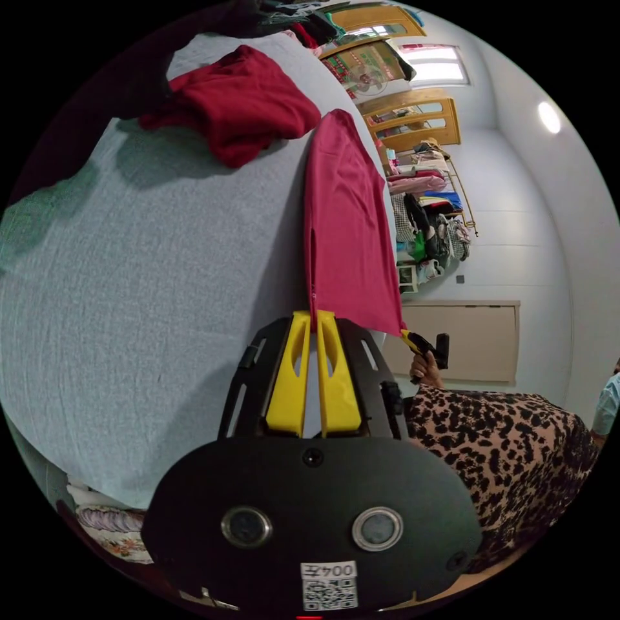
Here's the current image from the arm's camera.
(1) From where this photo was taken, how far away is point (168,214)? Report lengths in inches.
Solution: 4.1 inches
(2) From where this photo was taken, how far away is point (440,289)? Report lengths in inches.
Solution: 79.4 inches
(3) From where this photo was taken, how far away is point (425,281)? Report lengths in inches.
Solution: 77.9 inches
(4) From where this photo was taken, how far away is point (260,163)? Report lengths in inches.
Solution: 6.7 inches
